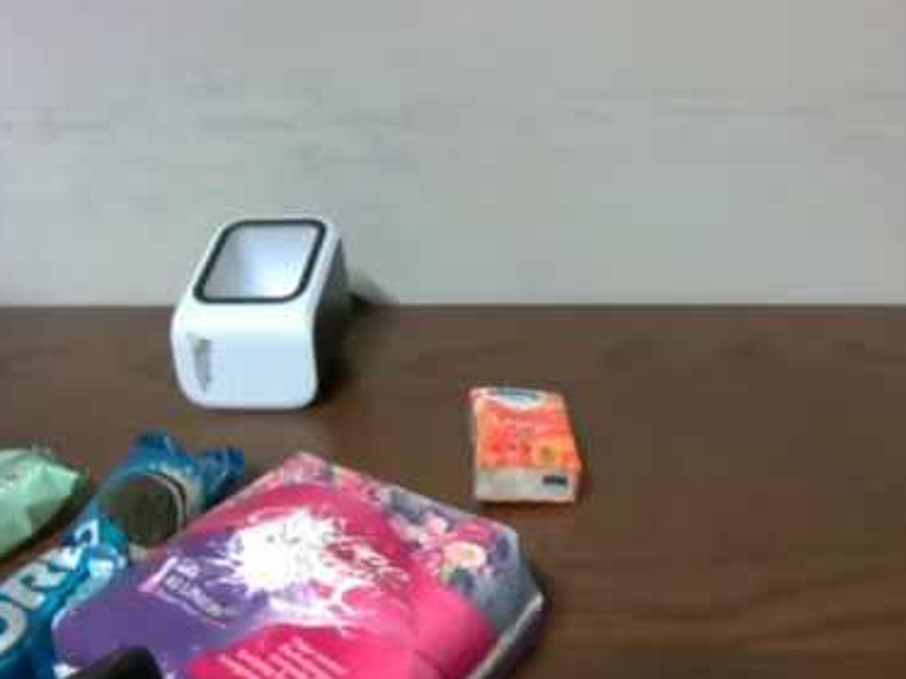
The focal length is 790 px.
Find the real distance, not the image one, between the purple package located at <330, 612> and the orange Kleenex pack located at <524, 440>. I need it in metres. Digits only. 0.15
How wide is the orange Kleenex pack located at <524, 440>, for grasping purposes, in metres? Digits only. 0.05
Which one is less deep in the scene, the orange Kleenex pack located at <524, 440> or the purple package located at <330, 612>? purple package
